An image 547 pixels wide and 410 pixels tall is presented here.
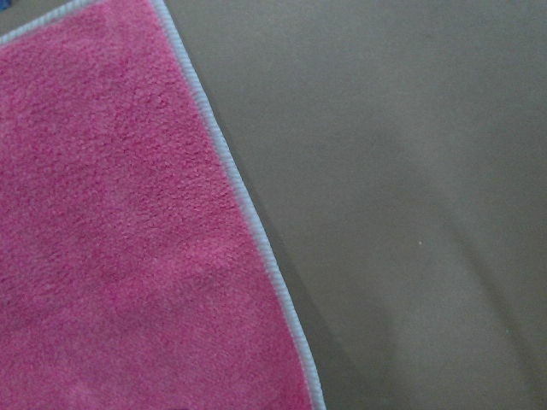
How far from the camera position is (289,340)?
18.5 centimetres

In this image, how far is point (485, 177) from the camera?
0.18 meters

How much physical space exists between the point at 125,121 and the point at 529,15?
0.640 feet

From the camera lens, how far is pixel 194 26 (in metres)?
0.19

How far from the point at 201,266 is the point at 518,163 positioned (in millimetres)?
154

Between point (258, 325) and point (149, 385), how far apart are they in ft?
0.20

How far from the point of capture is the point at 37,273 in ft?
0.64

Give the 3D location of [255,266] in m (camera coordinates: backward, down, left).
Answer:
(-0.187, 0.030, 0.009)

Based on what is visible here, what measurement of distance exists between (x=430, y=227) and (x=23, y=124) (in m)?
0.20

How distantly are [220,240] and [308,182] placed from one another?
0.05 meters

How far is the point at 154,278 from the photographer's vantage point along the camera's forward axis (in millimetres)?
190

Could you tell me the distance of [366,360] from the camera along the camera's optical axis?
0.18 metres

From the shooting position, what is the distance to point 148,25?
0.630ft

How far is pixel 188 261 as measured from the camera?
0.19m

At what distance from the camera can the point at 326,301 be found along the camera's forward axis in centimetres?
18.6

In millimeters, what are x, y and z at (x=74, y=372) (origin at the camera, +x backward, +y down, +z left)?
(-194, 83, 98)

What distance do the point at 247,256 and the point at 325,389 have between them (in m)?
0.07

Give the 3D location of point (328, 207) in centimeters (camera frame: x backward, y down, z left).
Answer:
(-18.7, 0.2, -2.5)
